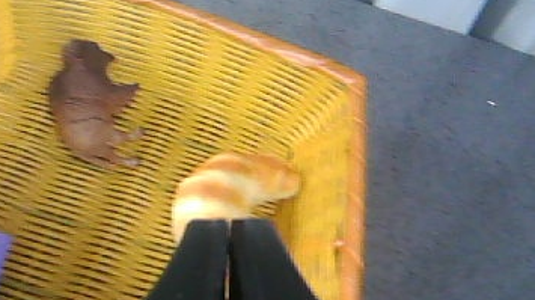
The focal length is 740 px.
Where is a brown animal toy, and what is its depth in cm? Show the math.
Position in the image: (88, 98)
Opposite edges: (88, 41), (100, 164)
Size in the image = √((100 - 88)² + (164 - 41)²) = 124 px
Real size ≈ 8.8 cm
Distance from the camera = focal length × real size / size in the image = 740 × 8.8 / 124 = 52.5 cm
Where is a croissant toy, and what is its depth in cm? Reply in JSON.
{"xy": [225, 186], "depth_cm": 46.6}
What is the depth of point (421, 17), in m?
0.732
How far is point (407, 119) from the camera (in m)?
0.626
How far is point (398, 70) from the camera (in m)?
0.668
